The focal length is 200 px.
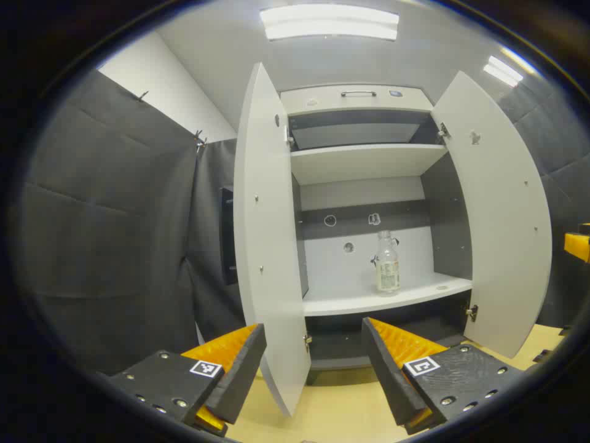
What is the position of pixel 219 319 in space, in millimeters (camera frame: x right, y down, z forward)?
(-426, 603, 899)

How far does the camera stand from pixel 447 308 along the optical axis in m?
0.463

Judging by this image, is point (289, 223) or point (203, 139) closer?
point (289, 223)

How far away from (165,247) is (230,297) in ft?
1.486

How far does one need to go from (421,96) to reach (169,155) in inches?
51.76

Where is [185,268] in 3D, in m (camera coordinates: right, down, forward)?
(-0.605, 0.285, 0.928)

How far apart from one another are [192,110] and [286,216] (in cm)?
223.4

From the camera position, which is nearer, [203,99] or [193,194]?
[193,194]

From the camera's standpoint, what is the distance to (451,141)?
1.290 ft

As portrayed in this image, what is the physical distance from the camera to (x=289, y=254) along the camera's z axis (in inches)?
15.14

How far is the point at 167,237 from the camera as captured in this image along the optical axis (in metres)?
0.871

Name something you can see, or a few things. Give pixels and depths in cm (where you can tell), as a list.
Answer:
- cabinet [364, 163]: 58.9 cm
- bottle [386, 264]: 47.4 cm
- worktop [337, 409]

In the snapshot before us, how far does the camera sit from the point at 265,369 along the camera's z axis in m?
0.186

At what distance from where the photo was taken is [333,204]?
75.1 cm

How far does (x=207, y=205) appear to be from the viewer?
107.7 centimetres

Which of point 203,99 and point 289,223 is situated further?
point 203,99

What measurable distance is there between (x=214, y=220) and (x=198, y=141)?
0.753 metres

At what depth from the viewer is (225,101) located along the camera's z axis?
6.914 ft
